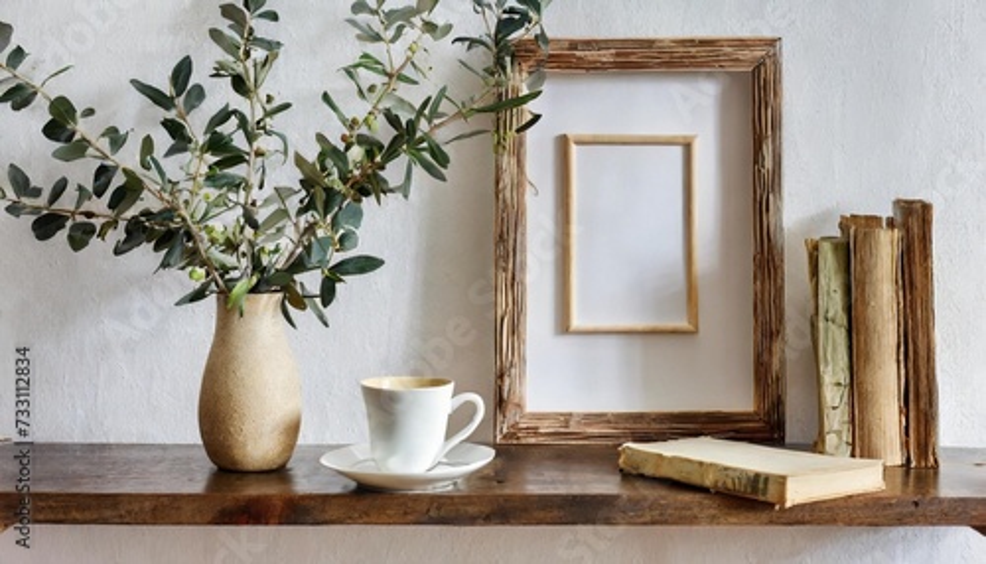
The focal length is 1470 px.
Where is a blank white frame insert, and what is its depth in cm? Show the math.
Position in the image: (630, 233)
Endpoints: (626, 135), (632, 332)
Size in pixels = sqrt((632 - 626)**2 + (332 - 135)**2) = 197 px
Actual size ~ 18.6 cm
Distance = focal length * actual size / size in pixels = 1470 * 18.6 / 197 = 138.8 cm
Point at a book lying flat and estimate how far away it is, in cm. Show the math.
Position in the image: (754, 470)
Endpoints: (620, 456), (882, 482)
Size in pixels = sqrt((882 - 620)**2 + (482 - 456)**2) = 263 px
Actual size ~ 21.4 cm
Distance = focal length * actual size / size in pixels = 1470 * 21.4 / 263 = 119.6 cm
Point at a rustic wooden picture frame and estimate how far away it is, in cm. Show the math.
Position in the image: (764, 247)
Endpoints: (618, 440), (681, 42)
Size in pixels = sqrt((681 - 618)**2 + (440 - 42)**2) = 403 px
Actual size ~ 37.5 cm
Distance = focal length * actual size / size in pixels = 1470 * 37.5 / 403 = 136.8 cm
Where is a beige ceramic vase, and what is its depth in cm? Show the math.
Position in the image: (251, 389)
Endpoints: (249, 470), (251, 294)
Size in pixels = sqrt((251 - 249)**2 + (470 - 294)**2) = 176 px
Actual size ~ 15.0 cm
Distance = focal length * actual size / size in pixels = 1470 * 15.0 / 176 = 125.3 cm
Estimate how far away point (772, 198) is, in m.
1.366
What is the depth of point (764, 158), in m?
1.370
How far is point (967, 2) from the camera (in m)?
1.398
